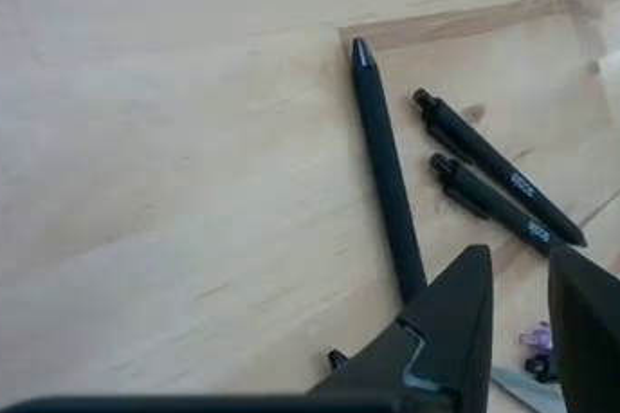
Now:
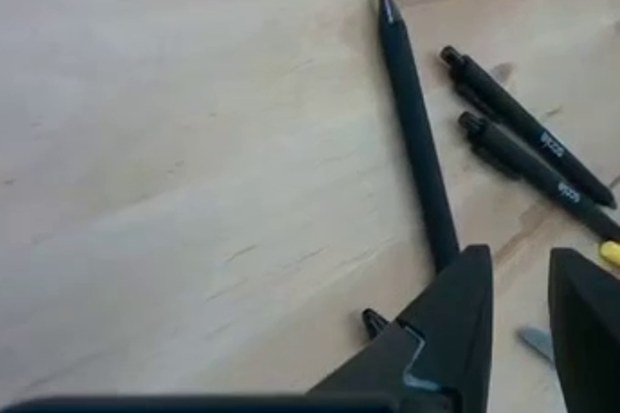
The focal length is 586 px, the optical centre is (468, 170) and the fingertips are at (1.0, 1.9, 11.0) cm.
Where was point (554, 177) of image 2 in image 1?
[524, 217]
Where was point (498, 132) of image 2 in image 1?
[468, 173]
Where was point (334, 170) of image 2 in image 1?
[304, 211]
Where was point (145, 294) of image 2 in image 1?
[110, 335]
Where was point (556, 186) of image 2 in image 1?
[525, 225]
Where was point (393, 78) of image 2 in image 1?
[365, 120]
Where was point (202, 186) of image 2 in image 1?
[172, 227]
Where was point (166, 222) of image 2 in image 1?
[135, 263]
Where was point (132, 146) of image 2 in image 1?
[102, 189]
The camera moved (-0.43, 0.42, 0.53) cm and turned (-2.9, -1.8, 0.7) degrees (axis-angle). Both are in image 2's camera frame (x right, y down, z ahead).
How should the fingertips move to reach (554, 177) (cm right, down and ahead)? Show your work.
Same point in image 1: (524, 217)
Lens distortion: small
Without the rotation = (524, 217) rotated by (2.9, 1.8, -0.7) degrees = (543, 187)
Parallax in x = 543 - 554 = -11 px
Pixels from centre = 543 - 468 = 75 px
Depth = (focal length * move right - pixels from centre * move ahead) / parallax = (586 * (-0.43) - 75 * 0.53) / (-11) = (-251.98 - 39.75) / (-11) = -291.73 / (-11) = 26.5 cm
Right of the camera = (x - centre x) * depth / focal length = (554 - 468) * 26.5 / 586 = 3.9 cm
Down from the camera = (y - centre y) * depth / focal length = (177 - 170) * 26.5 / 586 = 0.3 cm
Offset = (right, down, depth) - fingertips = (3.9, 0.3, 26.5) - (1.0, 1.9, 11.0) = (2.9, -1.6, 15.5) cm
Between the fingers? no
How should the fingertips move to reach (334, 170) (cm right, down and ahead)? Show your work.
Same point in image 1: (304, 211)
Lens distortion: small
Without the rotation = (304, 211) rotated by (2.9, 1.8, -0.7) degrees = (324, 183)
Parallax in y = 183 - 170 = 13 px
Pixels from centre = 183 - 170 = 13 px
Depth = (focal length * move down - pixels from centre * move ahead) / parallax = (586 * 0.42 - 13 * 0.53) / 13 = (246.12 - 6.89) / 13 = 239.23 / 13 = 18.4 cm
Right of the camera = (x - centre x) * depth / focal length = (334 - 468) * 18.4 / 586 = -4.2 cm
Down from the camera = (y - centre y) * depth / focal length = (170 - 170) * 18.4 / 586 = 0.0 cm
Offset = (right, down, depth) - fingertips = (-4.2, 0.0, 18.4) - (1.0, 1.9, 11.0) = (-5.2, -1.9, 7.4) cm
Between the fingers? no
